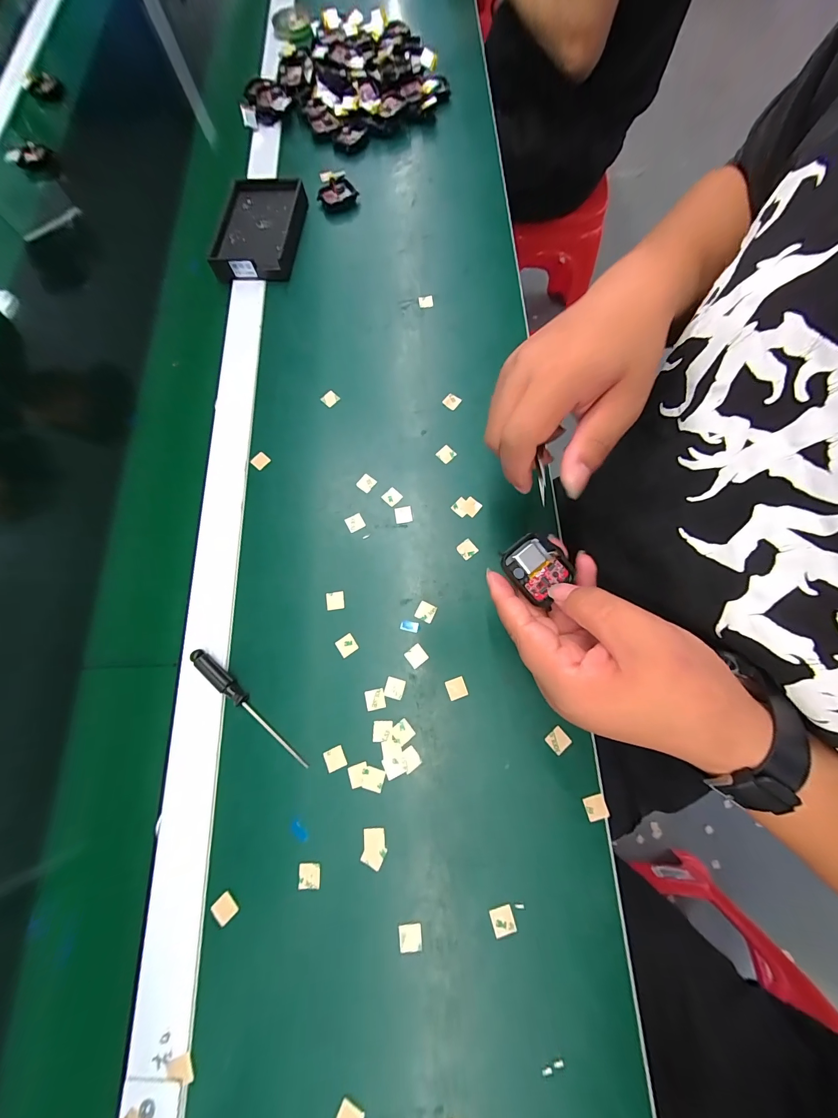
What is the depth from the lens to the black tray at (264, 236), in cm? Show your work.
Edge pixels: (258, 179), (258, 280)
Physical span across the line of sight: about 12.3 cm
Span in pixels = 280 - 179 = 101 px
Focal length: about 360 px
Depth = focal length * physical span / span in pixels = 360 * 12.3 / 101 = 43.8 cm
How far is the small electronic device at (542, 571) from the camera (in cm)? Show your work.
Edge pixels: (501, 556), (551, 604)
Physical span across the line of sight: about 4.5 cm
Span in pixels = sqrt((551 - 501)^2 + (604 - 556)^2) = 69 px
Depth = focal length * physical span / span in pixels = 360 * 4.5 / 69 = 23.5 cm
